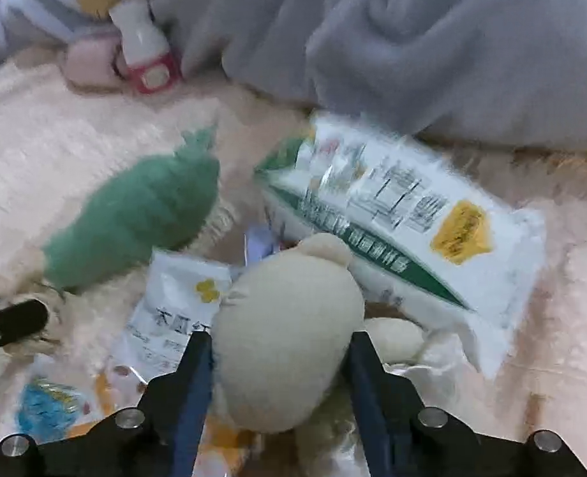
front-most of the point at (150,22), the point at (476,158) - the point at (476,158)
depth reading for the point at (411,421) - 3 inches
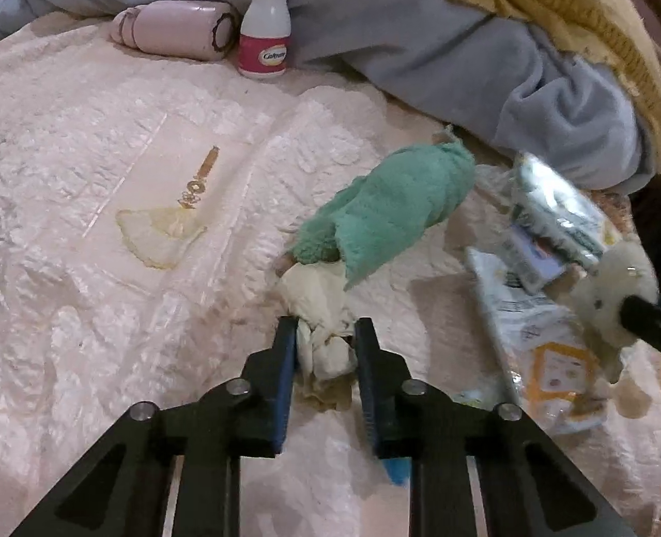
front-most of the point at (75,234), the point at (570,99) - the point at (75,234)
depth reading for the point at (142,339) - 4 inches
